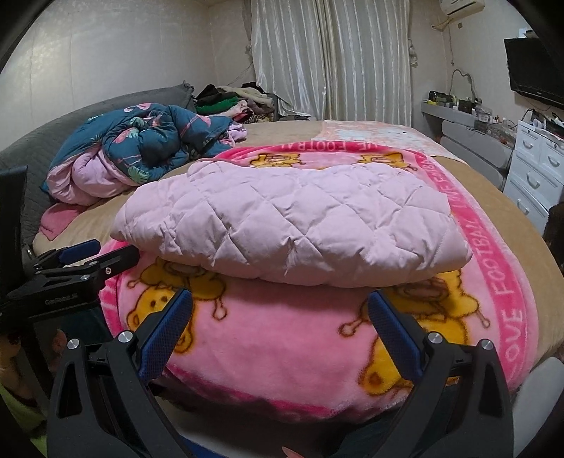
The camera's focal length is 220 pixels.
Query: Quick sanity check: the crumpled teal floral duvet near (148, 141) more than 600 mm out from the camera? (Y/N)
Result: Y
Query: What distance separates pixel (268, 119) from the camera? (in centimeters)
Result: 247.0 cm
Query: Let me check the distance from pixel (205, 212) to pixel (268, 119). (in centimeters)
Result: 258.5 cm
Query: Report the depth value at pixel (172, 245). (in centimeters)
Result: 28.4 cm
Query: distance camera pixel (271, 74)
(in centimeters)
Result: 235.1 cm
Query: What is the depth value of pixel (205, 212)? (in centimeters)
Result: 28.6 cm
